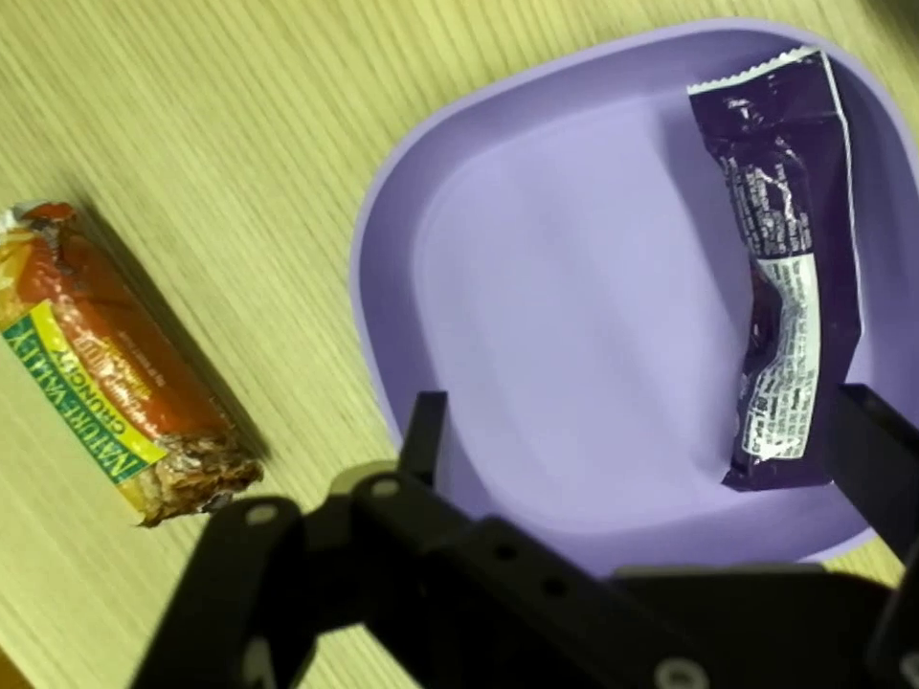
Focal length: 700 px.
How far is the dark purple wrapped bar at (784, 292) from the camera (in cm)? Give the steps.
Real size ≈ 13.8 cm
Edge pixels: (764, 62), (801, 486)
Size in the image = √((801 − 764)² + (486 − 62)²) = 426 px
Depth = focal length × real size / size in the image = 700 × 13.8 / 426 = 22.7 cm
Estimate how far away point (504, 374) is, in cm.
26.0
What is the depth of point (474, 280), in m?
0.253
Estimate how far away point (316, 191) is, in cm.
25.1
